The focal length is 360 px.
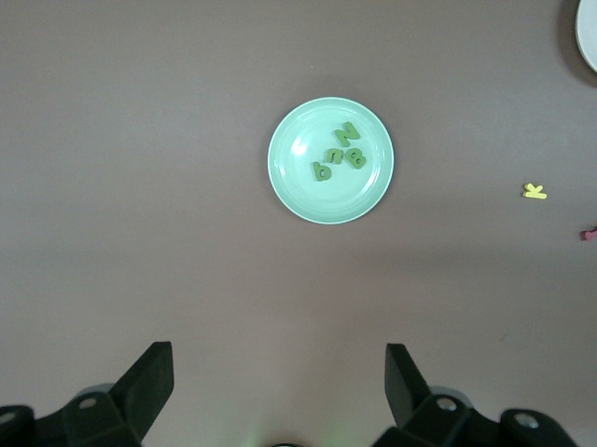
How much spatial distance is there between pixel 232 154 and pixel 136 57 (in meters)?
0.220

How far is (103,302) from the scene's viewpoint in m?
0.670

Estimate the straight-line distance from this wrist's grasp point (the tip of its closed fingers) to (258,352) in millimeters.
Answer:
537

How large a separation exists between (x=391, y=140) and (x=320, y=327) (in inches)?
13.70

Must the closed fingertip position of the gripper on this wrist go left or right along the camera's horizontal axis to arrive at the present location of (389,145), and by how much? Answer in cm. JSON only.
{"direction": "right", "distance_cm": 14.8}

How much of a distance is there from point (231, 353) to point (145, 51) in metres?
0.544

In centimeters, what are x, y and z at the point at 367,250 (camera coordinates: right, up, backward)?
(11.3, -3.9, -62.2)

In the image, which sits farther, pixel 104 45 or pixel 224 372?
pixel 224 372

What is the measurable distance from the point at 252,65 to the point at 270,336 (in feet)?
1.538

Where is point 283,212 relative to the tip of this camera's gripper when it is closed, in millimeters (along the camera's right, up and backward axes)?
(-21, 87, -455)

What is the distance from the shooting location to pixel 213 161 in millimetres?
610

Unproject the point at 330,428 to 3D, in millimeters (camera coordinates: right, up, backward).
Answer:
(56, -387, -689)

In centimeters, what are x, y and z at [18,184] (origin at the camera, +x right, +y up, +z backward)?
(-50.5, 7.6, -63.8)

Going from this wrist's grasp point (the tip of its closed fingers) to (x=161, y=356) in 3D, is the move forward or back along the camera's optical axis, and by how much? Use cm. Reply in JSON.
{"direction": "back", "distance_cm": 2.6}

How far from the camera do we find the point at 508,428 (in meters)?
0.094

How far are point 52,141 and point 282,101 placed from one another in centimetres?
40.5

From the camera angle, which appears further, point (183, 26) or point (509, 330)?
point (509, 330)

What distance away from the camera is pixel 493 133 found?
57.5cm

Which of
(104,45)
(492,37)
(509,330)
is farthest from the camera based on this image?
(509,330)

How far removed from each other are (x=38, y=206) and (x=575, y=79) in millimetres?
918

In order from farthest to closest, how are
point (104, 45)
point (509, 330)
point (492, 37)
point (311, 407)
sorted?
1. point (311, 407)
2. point (509, 330)
3. point (104, 45)
4. point (492, 37)

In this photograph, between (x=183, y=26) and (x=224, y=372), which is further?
(x=224, y=372)

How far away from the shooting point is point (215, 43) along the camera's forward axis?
22.62 inches

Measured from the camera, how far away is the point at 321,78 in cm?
57.6

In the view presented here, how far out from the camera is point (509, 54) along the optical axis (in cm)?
55.2

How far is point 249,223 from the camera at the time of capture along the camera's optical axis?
0.626 m

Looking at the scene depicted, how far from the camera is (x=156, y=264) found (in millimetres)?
650
